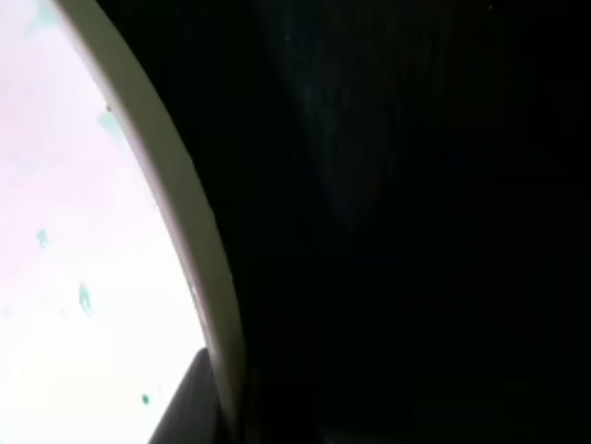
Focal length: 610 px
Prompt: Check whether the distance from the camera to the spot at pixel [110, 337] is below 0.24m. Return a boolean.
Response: true

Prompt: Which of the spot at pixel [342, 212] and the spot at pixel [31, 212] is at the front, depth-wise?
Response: The spot at pixel [342, 212], I think.

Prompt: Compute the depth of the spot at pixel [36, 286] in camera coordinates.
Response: The camera is 0.112m from the spot at pixel [36, 286].

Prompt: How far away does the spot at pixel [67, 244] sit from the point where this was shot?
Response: Close to 0.106m.

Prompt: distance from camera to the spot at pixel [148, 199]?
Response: It's roughly 0.094m from the lens.

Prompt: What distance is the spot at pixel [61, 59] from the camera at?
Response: Roughly 0.092m from the viewpoint.

